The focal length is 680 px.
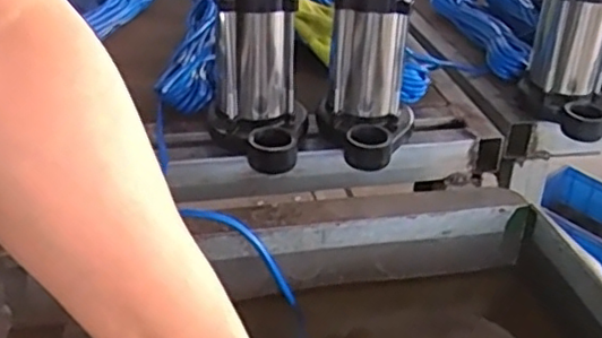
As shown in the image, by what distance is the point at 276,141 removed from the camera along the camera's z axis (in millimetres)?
791

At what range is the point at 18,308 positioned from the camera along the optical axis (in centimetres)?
68.4

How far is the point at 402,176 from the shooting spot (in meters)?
0.88

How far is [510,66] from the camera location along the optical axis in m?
1.04

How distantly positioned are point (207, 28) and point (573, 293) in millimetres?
686

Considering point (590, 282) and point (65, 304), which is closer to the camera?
point (65, 304)

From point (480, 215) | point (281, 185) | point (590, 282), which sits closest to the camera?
point (590, 282)

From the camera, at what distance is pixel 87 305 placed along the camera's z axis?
38.1 centimetres

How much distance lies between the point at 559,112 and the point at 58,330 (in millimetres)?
673

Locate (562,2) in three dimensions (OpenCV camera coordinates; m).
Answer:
(0.353, -0.224, 0.885)

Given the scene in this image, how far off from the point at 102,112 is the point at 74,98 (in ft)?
0.05

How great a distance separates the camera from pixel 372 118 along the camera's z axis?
0.82 meters

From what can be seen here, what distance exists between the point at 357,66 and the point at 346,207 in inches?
7.32

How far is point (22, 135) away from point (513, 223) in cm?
58.1

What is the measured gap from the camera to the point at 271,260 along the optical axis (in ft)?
2.33

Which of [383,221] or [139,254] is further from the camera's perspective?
[383,221]

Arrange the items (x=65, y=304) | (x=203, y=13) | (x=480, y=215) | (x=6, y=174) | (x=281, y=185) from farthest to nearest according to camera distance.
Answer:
(x=203, y=13), (x=281, y=185), (x=480, y=215), (x=65, y=304), (x=6, y=174)

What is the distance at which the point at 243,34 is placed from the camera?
0.77 m

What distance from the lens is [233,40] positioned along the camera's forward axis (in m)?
0.78

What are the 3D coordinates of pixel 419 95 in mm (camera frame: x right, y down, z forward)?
(167, -104, 944)

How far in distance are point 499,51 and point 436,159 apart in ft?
1.01

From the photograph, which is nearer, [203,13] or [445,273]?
[445,273]

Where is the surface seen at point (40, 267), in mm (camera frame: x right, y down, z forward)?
(-138, 52, 375)
